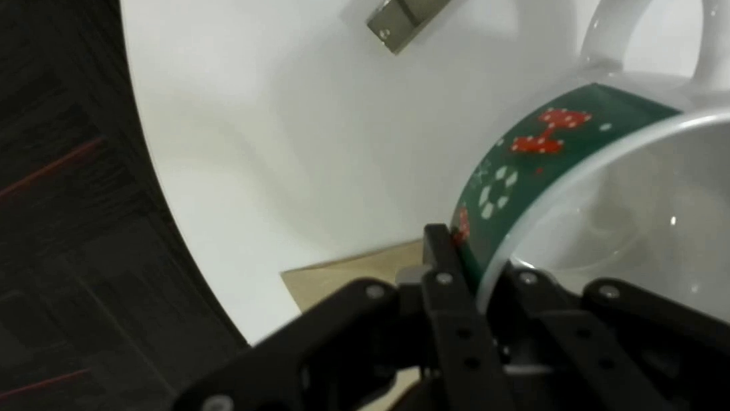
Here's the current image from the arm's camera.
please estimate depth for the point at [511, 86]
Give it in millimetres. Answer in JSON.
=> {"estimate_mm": 196}
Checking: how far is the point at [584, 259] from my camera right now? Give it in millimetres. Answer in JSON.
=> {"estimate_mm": 213}
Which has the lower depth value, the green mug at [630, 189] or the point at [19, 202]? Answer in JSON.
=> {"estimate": "green mug at [630, 189]"}
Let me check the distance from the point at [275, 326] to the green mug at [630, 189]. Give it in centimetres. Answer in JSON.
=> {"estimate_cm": 19.5}
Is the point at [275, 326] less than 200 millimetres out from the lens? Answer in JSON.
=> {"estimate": false}
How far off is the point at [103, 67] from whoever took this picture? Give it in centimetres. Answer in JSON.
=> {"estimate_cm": 103.6}
